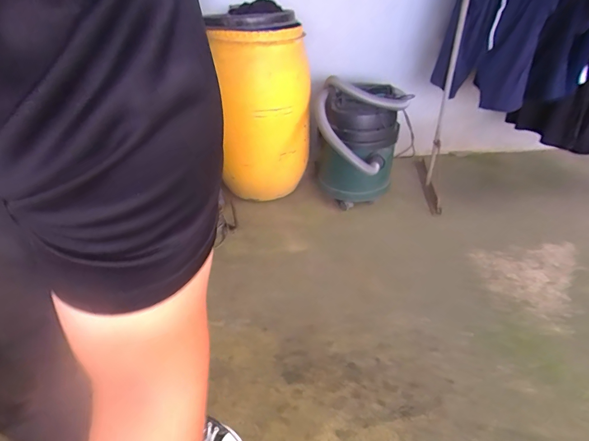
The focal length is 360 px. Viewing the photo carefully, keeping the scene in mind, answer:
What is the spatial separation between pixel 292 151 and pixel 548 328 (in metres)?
1.168

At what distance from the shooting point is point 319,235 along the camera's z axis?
5.251ft

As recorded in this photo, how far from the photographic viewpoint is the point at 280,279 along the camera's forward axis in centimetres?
139.2

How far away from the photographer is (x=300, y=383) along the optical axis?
3.340 ft

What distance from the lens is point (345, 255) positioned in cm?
153.2

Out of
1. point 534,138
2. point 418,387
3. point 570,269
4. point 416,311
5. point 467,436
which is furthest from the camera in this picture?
point 534,138

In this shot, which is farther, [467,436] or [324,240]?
[324,240]

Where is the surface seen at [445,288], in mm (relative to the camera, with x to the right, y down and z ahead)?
(577, 260, 1368)

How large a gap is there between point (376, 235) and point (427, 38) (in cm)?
99.2

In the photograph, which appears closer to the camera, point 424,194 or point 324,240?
point 324,240

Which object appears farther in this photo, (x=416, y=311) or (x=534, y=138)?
(x=534, y=138)

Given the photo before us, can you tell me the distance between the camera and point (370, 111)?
1525 millimetres

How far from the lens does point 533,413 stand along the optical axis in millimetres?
944

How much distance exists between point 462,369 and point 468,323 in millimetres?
192

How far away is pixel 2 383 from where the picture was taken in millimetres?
513

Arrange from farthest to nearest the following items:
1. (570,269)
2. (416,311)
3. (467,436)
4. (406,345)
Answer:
(570,269)
(416,311)
(406,345)
(467,436)

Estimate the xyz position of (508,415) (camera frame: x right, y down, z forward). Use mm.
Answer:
(562, 513, 939)

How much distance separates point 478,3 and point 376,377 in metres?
1.574

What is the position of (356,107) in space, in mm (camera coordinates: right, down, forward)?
(266, -486, 1546)

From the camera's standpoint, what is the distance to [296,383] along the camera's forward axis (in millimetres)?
1023

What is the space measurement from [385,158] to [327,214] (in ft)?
1.222

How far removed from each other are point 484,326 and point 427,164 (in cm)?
112.2

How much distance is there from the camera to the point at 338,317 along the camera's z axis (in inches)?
48.36
